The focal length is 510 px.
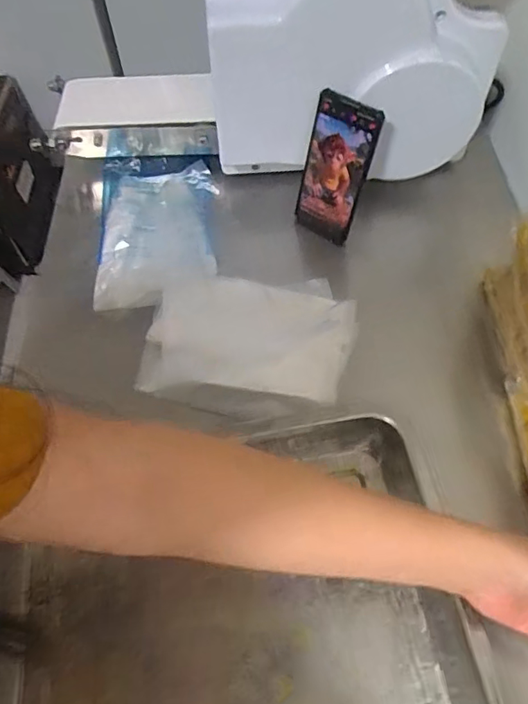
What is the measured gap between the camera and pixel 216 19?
1.657 feet

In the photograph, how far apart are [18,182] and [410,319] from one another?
1.360m

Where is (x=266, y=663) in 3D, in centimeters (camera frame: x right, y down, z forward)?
(0.2, 25.4, 43.3)

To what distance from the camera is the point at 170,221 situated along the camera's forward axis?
63.9cm

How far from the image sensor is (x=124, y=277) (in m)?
0.600

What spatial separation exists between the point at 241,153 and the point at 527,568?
0.675 m

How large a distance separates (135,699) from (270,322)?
0.357 metres

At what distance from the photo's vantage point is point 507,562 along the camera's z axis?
330 millimetres

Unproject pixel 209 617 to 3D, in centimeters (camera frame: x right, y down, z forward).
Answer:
(-4.7, 22.6, 44.8)

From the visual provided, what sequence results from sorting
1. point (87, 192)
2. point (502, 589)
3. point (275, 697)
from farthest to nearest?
point (87, 192)
point (275, 697)
point (502, 589)

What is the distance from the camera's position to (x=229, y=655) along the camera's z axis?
1.430 ft

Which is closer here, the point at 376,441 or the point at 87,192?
the point at 376,441

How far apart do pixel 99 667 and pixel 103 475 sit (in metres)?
0.264

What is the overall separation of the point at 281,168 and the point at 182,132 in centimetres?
14.1

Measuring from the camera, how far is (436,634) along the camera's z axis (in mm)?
435

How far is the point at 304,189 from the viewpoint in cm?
61.7

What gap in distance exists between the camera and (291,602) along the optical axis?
45.2 centimetres

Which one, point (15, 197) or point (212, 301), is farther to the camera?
point (15, 197)

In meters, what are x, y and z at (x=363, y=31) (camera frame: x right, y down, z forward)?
(0.105, -0.337, 0.529)

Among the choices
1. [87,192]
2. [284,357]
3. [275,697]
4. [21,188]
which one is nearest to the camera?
[275,697]

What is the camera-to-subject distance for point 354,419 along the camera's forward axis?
0.477 metres

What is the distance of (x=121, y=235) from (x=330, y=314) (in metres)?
0.276
